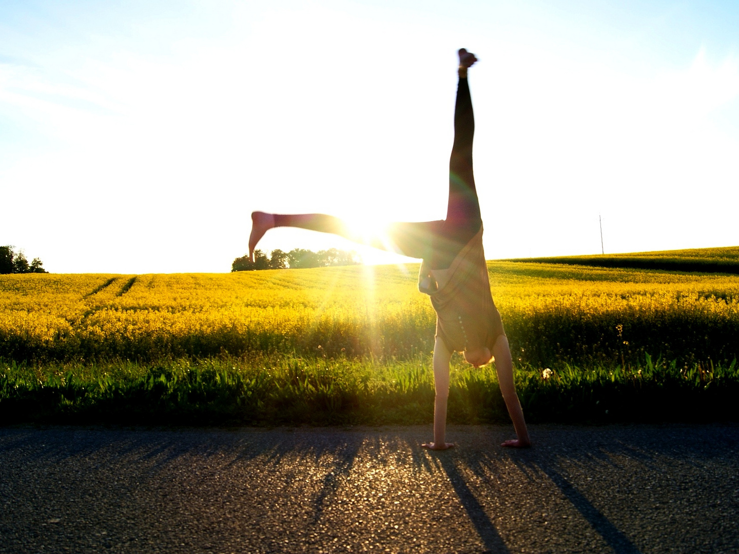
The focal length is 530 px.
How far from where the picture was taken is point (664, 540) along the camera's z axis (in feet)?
7.42

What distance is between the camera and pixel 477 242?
140 inches

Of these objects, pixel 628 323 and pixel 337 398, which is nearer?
pixel 337 398

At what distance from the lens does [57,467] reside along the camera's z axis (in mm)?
3402

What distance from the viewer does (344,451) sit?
364cm

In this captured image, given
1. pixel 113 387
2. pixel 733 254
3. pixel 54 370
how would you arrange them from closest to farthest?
pixel 113 387 < pixel 54 370 < pixel 733 254

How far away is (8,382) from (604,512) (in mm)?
5917

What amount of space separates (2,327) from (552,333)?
440 inches

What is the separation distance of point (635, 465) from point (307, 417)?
2.56 m

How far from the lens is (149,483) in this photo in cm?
306

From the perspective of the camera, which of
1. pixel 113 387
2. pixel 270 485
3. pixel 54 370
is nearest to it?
pixel 270 485

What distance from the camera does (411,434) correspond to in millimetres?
4073

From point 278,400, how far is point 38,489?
2.18 m

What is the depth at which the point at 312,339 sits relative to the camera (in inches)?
401

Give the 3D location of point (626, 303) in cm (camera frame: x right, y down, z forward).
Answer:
(533, 55, 1110)

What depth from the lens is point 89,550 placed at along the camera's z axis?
2.30 metres

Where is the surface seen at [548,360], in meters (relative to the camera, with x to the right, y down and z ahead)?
(2.79, 1.31, 8.31)

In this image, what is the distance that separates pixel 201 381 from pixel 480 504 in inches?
143

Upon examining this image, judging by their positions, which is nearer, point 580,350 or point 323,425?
point 323,425

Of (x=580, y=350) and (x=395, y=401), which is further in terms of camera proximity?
(x=580, y=350)

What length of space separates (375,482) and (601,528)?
3.87ft

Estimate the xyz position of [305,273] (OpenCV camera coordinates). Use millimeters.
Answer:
(-4148, -244, 34528)

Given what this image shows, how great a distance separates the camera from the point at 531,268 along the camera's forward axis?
3525 cm
